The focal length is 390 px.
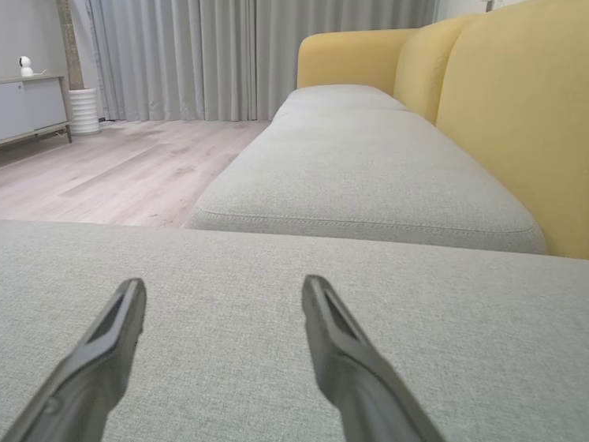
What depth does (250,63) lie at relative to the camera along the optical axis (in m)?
3.611

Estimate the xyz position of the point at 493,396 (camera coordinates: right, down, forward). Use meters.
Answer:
(0.114, 0.102, 0.238)

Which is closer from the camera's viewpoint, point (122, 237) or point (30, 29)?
point (122, 237)

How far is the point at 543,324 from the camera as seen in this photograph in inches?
12.24

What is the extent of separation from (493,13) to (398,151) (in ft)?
2.271

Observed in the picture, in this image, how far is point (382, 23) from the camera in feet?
11.345

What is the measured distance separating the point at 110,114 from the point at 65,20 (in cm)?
108.5

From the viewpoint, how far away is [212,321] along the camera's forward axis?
0.904 feet

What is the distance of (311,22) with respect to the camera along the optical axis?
3.477 metres

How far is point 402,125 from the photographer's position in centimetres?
118.4

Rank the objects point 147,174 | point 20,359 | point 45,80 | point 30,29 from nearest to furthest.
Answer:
point 20,359, point 147,174, point 45,80, point 30,29

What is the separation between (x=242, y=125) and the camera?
11.512 feet

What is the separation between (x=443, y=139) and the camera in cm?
106.4

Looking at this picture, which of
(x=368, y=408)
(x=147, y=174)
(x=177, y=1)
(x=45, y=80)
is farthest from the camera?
(x=177, y=1)

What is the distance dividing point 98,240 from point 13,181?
198.1cm

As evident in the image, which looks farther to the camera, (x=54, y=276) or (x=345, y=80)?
(x=345, y=80)

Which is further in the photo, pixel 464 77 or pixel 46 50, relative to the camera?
pixel 46 50

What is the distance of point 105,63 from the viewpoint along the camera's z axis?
369.5 centimetres

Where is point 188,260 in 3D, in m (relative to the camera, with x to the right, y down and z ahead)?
(-0.103, 0.038, 0.368)

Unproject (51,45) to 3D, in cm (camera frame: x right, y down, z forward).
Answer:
(-198.7, -146.9, 299.7)

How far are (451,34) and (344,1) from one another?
2162mm

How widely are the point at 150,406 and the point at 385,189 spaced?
53.9cm

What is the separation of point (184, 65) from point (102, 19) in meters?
0.910
